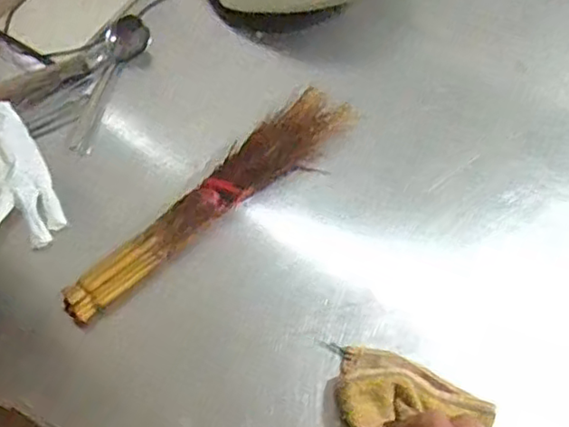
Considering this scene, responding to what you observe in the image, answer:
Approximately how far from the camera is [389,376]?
23.05 inches

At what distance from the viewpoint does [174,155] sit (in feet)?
2.226

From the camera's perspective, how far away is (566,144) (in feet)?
2.369

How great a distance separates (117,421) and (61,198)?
230 mm

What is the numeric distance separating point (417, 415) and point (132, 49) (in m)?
0.494

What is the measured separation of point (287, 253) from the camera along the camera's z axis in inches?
24.61

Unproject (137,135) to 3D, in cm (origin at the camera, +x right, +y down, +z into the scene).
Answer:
(-16.1, -8.5, 68.7)

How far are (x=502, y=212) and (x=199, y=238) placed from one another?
32.9cm

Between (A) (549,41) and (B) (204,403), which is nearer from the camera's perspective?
(B) (204,403)

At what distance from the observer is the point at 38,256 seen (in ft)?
2.015

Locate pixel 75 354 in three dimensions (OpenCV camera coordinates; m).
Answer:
(-0.197, 0.133, 0.590)

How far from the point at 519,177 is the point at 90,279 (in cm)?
46.8

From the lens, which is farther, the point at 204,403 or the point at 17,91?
the point at 17,91

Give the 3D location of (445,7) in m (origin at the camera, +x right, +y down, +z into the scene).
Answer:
(0.186, -0.238, 0.746)

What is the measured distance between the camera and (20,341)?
0.589m

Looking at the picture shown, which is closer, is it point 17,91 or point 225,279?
point 225,279

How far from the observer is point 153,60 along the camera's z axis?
723 mm

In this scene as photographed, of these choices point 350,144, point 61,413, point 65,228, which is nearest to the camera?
point 61,413

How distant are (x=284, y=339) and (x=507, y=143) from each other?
34.1 cm

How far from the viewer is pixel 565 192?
2.311 feet

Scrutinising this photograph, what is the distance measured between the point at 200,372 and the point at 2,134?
0.305 meters

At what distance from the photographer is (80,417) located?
22.53 inches

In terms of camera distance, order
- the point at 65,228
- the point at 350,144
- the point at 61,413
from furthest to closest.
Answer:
the point at 350,144, the point at 65,228, the point at 61,413
